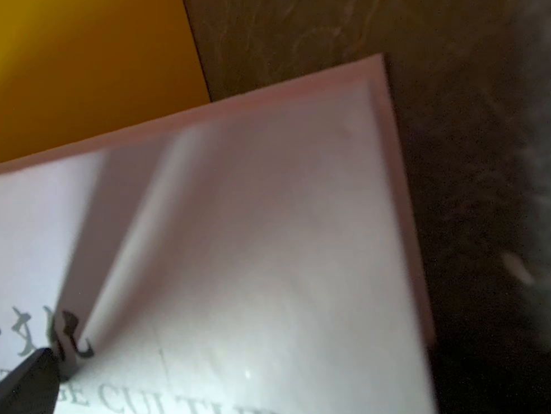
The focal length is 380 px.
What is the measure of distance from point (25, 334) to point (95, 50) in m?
0.12

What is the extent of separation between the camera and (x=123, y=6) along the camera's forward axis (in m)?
0.16

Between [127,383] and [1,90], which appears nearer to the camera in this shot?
[127,383]

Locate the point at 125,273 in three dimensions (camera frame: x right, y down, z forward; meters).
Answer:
(-0.032, 0.013, 0.081)

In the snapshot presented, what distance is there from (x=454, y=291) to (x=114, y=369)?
8.0 cm

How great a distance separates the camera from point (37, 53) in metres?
0.15

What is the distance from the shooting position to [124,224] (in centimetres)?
7.8

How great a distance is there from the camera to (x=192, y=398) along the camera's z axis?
8.5 cm

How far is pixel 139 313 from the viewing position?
3.27 inches

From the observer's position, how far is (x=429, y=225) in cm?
9.0

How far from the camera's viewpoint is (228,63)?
0.507 ft

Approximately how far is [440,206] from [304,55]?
53mm

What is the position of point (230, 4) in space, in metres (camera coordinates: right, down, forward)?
(-0.017, -0.072, 0.134)

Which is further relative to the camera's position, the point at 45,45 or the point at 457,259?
the point at 45,45

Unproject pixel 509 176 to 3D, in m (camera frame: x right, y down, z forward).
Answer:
(0.040, -0.005, 0.069)

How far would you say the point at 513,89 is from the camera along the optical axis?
6.3cm

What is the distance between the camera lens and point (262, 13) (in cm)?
11.8

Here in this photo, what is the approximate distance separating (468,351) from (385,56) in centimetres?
6.5

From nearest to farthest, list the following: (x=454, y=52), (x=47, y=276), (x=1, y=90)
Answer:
(x=454, y=52)
(x=47, y=276)
(x=1, y=90)

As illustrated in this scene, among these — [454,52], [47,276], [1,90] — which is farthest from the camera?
[1,90]

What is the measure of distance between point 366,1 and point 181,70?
0.402 feet

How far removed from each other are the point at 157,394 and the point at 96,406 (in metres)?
0.02

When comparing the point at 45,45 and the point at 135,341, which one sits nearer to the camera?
the point at 135,341
